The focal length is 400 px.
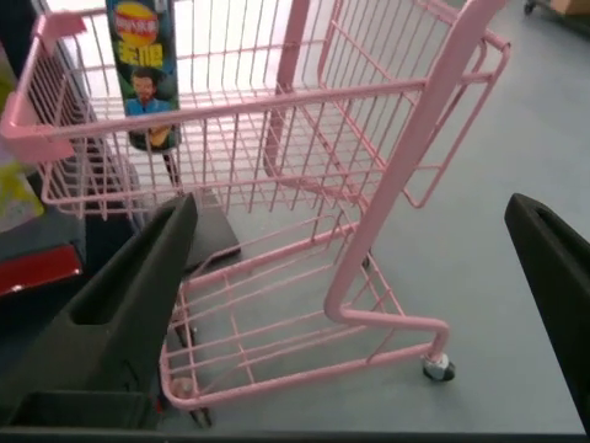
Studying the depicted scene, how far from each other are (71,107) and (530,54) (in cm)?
241.8

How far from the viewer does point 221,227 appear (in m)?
1.25

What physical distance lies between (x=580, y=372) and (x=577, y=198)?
5.319 ft

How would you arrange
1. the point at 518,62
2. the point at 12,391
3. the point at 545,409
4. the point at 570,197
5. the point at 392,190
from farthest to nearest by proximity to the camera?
1. the point at 518,62
2. the point at 570,197
3. the point at 545,409
4. the point at 392,190
5. the point at 12,391

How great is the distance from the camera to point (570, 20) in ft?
7.47

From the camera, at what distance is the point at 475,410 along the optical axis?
2.914ft

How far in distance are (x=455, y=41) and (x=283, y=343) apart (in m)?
0.78

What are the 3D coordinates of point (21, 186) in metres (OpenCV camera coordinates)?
(-0.360, -0.046, 0.549)

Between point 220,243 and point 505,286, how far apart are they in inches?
32.93

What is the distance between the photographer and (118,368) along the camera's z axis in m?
0.08

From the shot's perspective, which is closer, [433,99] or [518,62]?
[433,99]

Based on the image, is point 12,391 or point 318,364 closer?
point 12,391

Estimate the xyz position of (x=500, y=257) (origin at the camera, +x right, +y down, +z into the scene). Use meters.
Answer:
(0.623, 0.110, 1.179)

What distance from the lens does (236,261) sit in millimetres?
1162

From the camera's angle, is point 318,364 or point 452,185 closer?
point 318,364

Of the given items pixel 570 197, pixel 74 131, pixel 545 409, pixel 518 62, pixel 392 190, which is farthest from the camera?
pixel 518 62

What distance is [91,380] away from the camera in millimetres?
68

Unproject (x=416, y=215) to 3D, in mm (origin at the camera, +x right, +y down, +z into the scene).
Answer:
(393, -17, 1283)

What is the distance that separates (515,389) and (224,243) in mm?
853

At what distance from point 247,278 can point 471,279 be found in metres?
0.63

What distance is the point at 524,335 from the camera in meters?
1.01

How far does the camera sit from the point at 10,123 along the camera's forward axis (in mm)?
350

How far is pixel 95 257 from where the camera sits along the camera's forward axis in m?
0.64
